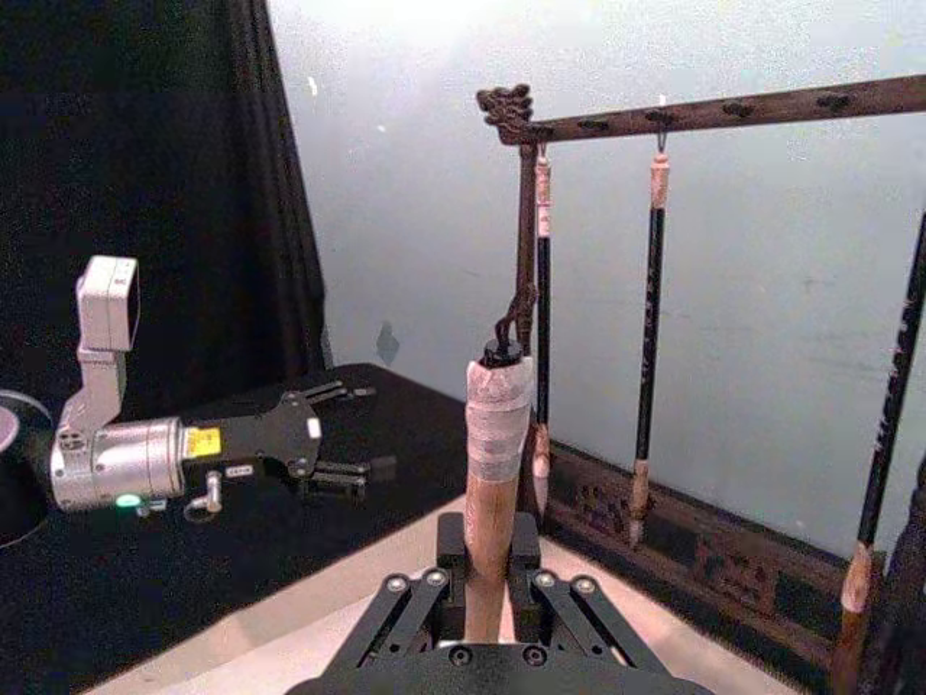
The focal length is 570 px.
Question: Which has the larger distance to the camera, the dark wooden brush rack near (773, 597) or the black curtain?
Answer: The black curtain

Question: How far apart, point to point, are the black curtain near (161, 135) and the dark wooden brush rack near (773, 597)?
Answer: Roughly 95.2 centimetres

